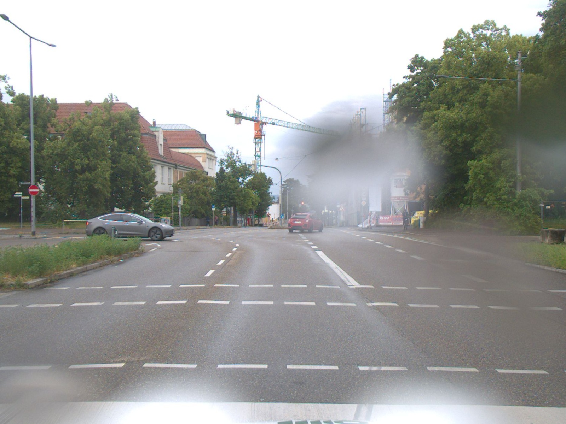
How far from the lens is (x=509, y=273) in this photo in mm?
15032

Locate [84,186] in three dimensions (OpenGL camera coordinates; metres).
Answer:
(-17.68, 2.21, -51.29)

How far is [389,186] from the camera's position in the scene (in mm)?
78195

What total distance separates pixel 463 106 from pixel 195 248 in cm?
2506

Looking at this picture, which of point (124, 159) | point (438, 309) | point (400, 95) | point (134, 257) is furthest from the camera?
point (124, 159)

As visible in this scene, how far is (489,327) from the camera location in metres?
7.62

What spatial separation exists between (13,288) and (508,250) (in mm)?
15698

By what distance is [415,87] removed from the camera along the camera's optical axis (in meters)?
46.6

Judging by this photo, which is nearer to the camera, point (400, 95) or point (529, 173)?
point (529, 173)

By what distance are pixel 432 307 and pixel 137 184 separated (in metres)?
56.0

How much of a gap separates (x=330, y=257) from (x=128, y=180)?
148ft

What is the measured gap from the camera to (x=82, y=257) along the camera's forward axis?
1615 centimetres

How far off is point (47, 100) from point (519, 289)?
59.8m

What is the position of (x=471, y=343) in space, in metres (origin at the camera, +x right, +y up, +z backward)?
(2.24, -1.49, -6.77)

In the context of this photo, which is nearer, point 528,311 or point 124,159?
point 528,311

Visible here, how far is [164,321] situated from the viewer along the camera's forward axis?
25.8ft

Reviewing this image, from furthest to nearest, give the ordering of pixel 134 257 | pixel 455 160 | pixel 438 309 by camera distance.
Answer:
pixel 455 160 > pixel 134 257 > pixel 438 309

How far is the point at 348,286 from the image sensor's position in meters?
11.7

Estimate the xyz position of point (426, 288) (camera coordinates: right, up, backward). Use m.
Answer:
(2.96, -1.49, -11.69)

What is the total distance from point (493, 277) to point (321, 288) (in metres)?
5.49

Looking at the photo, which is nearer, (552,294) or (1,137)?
(552,294)

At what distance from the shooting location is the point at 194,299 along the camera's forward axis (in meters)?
9.99

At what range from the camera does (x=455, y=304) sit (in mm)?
9542
